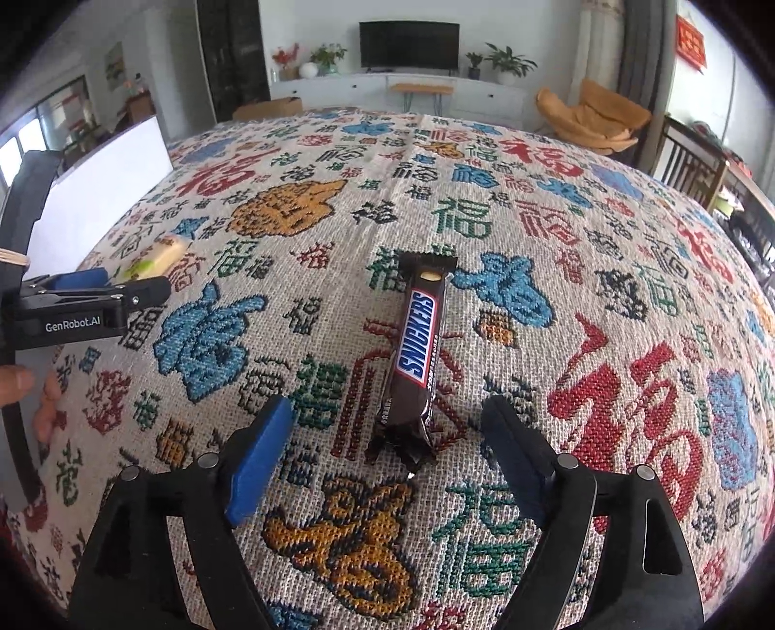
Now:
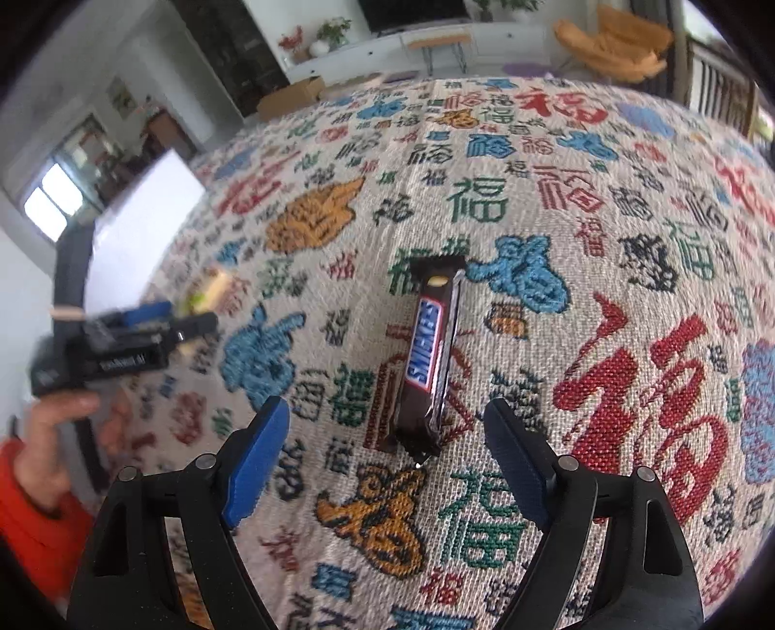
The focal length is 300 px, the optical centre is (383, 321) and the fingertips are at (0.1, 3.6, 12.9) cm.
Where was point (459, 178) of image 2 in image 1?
[445, 197]
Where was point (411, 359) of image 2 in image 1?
[403, 350]
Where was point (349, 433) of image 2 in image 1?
[313, 437]
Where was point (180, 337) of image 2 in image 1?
[134, 300]
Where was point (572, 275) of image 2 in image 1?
[555, 295]
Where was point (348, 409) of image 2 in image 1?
[313, 408]
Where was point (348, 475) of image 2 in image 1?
[312, 488]
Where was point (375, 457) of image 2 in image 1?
[346, 468]
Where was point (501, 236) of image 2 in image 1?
[486, 252]
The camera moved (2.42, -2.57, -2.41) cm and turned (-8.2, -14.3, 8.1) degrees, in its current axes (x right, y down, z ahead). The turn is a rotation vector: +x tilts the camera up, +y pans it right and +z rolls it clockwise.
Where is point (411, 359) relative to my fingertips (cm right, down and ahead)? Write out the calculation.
Same point in image 1: (403, 350)
Lens distortion: small
Corrected for the turn = (403, 350) rotated by (8.2, 14.3, -8.1) degrees = (482, 299)
Parallax in x = 482 − 411 = 71 px
Pixels from centre = 482 − 383 = 99 px
Depth = (focal length × move right − pixels from centre × move ahead) ÷ parallax = (300 × 2.42 − 99 × (-2.41)) ÷ 71 = (726 − (-238.59)) ÷ 71 = 964.59 ÷ 71 = 13.6 cm
Right of the camera = (x − centre x) × depth ÷ focal length = (411 − 383) × 13.6 ÷ 300 = 1.3 cm
Down from the camera = (y − centre y) × depth ÷ focal length = (359 − 321) × 13.6 ÷ 300 = 1.7 cm
Offset = (right, down, depth) − fingertips = (1.3, 1.7, 13.6) − (0.1, 3.6, 12.9) = (1.2, -1.9, 0.7) cm
Between the fingers? maybe
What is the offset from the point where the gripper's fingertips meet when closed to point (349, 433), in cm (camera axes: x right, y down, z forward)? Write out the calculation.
Same point in image 1: (313, 437)
Lens distortion: small
Corrected for the turn = (313, 437) rotated by (8.2, 14.3, -8.1) degrees = (403, 391)
Parallax in x = 403 − 349 = 54 px
Pixels from centre = 403 − 383 = 20 px
Depth = (focal length × move right − pixels from centre × move ahead) ÷ parallax = (300 × 2.42 − 20 × (-2.41)) ÷ 54 = (726 − (-48.2)) ÷ 54 = 774.2 ÷ 54 = 14.3 cm
Right of the camera ≈ -1.7 cm
Down from the camera ≈ 5.7 cm
Offset = (right, down, depth) − fingertips = (-1.7, 5.7, 14.3) − (0.1, 3.6, 12.9) = (-1.8, 2.1, 1.4) cm
Between the fingers? no
